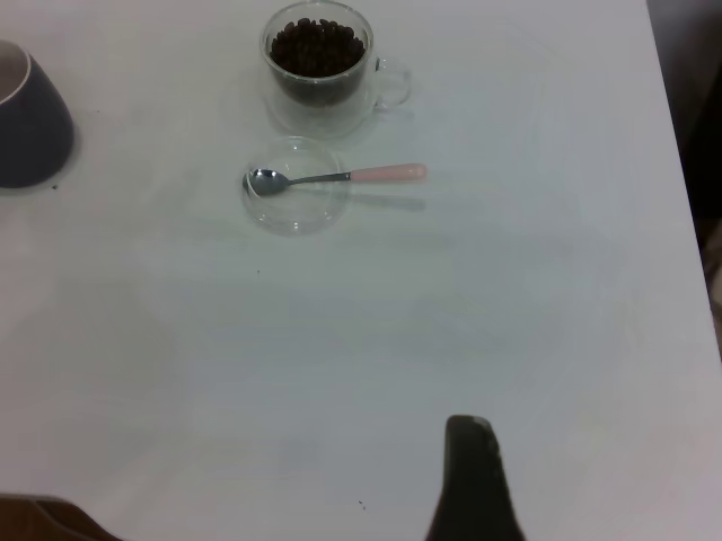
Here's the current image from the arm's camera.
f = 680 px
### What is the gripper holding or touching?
The gripper doesn't appear to be holding anything.

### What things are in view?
Glass cup of dark beans, spoon, clear round dish, dark cup, white table

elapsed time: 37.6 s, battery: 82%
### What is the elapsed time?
37.6 s

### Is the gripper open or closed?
Can't tell for sure

### The spoon @ (x=339, y=176) vs the spot at pixel (x=626, y=460): is the first one nearer the camera? Yes or no?
no

